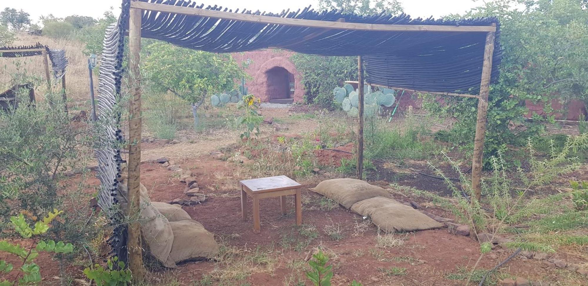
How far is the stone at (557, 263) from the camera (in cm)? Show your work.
Edge pixels: (547, 260), (566, 262)
True size ≈ 16.0 cm
Size in the image = √((566 - 547)² + (262 - 260)²) = 19 px
Focal length ≈ 420 px
Distance = focal length · true size / size in the image = 420 · 16.0 / 19 = 353.7 cm
